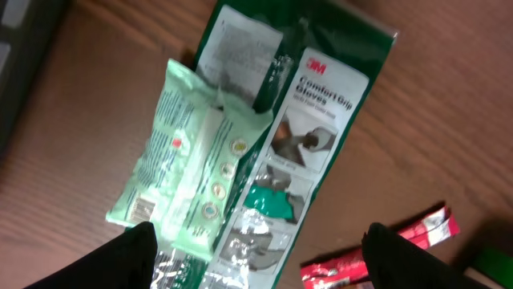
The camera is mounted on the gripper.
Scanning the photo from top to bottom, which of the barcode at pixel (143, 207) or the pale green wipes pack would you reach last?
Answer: the barcode
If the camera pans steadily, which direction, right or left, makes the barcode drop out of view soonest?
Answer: right
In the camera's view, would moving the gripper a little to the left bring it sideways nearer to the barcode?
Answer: yes
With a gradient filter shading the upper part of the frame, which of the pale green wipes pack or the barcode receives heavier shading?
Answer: the pale green wipes pack
